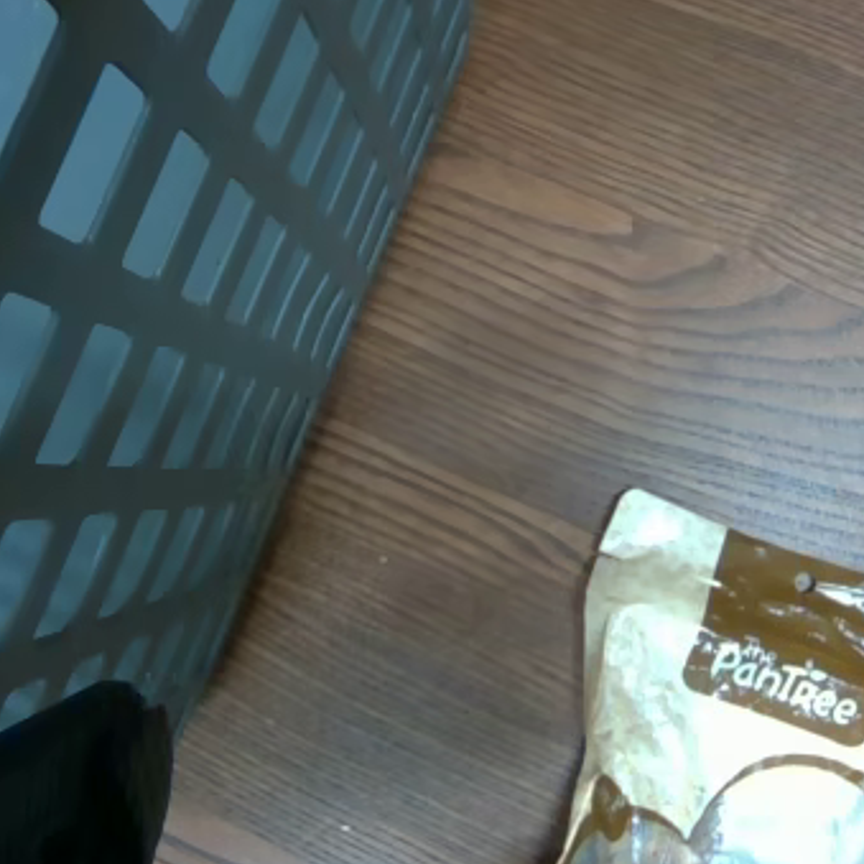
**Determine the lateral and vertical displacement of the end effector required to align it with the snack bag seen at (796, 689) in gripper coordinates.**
right: 0.088 m, down: 0.140 m

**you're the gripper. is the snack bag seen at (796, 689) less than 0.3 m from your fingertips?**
yes

